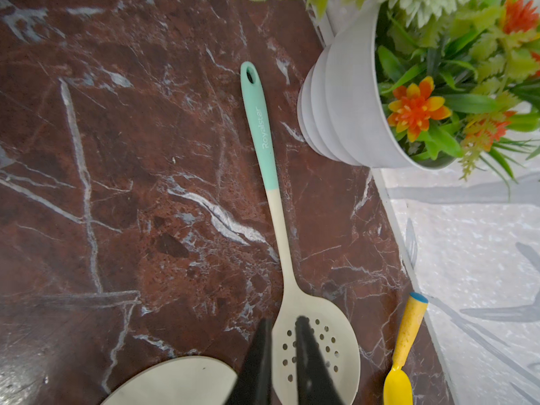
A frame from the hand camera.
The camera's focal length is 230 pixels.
Prompt: Relative to my fingertips, how far to the side is the white flowerpot at [359, 131] (cm)? Roughly is fine. Reply in plain English.
Response: Looks like 5 centimeters right.

Prompt: would 6 centimeters of forward travel leave the gripper short of the white flowerpot at [359, 131]
Response: Yes

Prompt: hand lined up w/ the teal handle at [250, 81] to within 4 centimeters?
Response: No

Prompt: Determine the axial distance between the fingertips and the teal handle. (in cm) Roughly is fine. Reply in plain English.
Response: The teal handle is 17 centimeters ahead.

Prompt: wrist cam says up or down from the tool axis for the white flowerpot at [359, 131]? Reply in plain English.
Response: Up in the wrist-cam view.

